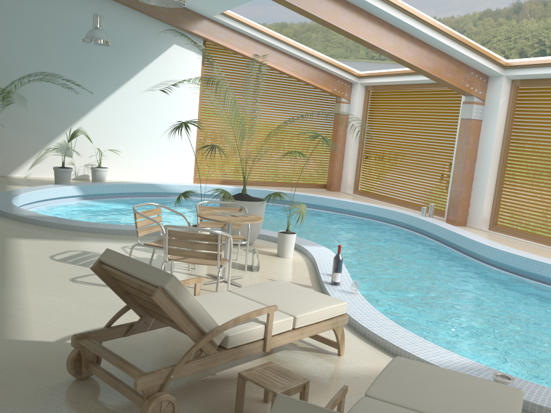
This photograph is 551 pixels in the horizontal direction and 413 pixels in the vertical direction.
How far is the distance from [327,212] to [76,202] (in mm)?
5827

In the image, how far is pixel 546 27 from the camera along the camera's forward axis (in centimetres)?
1750

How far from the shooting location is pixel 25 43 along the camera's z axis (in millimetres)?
12524

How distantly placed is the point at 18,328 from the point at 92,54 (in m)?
10.2

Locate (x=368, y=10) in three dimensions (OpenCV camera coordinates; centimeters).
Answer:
(161, -341, 996)

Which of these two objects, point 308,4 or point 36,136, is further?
point 36,136

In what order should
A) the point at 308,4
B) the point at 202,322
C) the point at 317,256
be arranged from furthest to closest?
the point at 308,4, the point at 317,256, the point at 202,322

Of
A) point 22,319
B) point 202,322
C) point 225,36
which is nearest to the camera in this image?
point 202,322

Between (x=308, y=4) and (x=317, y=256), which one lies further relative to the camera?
(x=308, y=4)

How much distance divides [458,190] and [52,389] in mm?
9851

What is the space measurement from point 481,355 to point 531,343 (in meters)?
0.83

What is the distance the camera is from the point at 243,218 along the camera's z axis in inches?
233

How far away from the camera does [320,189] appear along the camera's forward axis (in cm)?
1638

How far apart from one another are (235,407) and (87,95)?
11416 mm

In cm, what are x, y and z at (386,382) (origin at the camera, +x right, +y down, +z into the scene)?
(58, 92, 296)

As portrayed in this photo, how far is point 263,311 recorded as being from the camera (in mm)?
3571

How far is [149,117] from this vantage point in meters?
14.0

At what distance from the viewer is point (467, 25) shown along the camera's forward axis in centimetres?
1913

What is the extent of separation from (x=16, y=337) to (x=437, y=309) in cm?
461

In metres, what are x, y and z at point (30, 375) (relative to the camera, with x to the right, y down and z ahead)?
(-1.56, 1.08, 3.55)

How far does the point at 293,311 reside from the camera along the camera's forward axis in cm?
397

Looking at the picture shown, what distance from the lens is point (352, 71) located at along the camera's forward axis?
602 inches

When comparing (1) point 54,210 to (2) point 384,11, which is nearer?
(2) point 384,11
